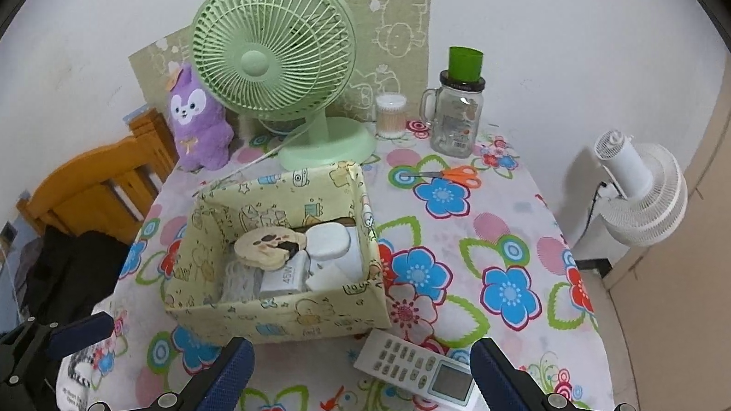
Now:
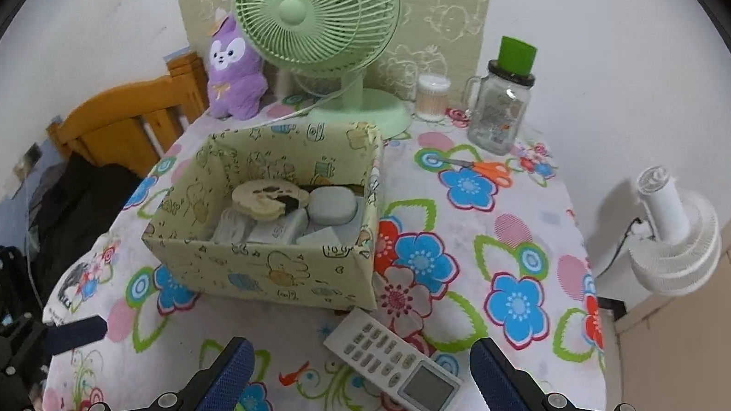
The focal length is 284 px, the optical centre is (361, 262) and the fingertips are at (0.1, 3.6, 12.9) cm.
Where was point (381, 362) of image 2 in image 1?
[407, 370]
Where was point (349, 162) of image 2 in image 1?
[335, 199]
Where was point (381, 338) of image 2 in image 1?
[402, 350]
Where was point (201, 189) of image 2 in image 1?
[203, 250]
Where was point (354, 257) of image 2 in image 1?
[371, 290]
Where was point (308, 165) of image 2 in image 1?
[297, 208]
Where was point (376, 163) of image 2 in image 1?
[366, 200]
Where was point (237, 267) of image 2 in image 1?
[266, 318]
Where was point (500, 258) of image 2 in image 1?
[485, 255]
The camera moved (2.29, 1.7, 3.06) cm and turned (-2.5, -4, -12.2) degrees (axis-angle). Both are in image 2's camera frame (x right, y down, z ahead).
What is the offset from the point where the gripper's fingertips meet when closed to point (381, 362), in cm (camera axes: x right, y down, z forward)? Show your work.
Match in image 1: (407, 370)
Lens distortion: small
Corrected for the turn = (407, 370) rotated by (2.5, 4, 12.2) degrees = (404, 366)
Shift in x = 404 − 381 = 23 px
Pixels from centre = 404 − 361 = 43 px
Depth = (focal length × move right − pixels from centre × move ahead) / shift = (284 × 2.29 − 43 × 3.06) / 23 = (650.36 − 131.58) / 23 = 518.78 / 23 = 22.6 cm
Right of the camera ≈ 1.6 cm
Down from the camera ≈ 8.3 cm
From the fingertips = (right, down, depth) − fingertips = (1.6, 8.3, 22.6) − (0.1, 3.6, 12.9) = (1.5, 4.7, 9.7) cm
If I closed now, would that point be between the fingertips? no
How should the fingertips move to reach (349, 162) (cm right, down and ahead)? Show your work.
Match in image 1: (335, 199)
Lens distortion: too large to triangulate
Estimated depth ≈ 28.9 cm
Right of the camera ≈ -1.3 cm
Down from the camera ≈ -10.6 cm
From the fingertips = (right, down, depth) − fingertips = (-1.3, -10.6, 28.9) − (0.1, 3.6, 12.9) = (-1.4, -14.2, 16.0) cm
If I closed now, would that point be between the fingertips? no
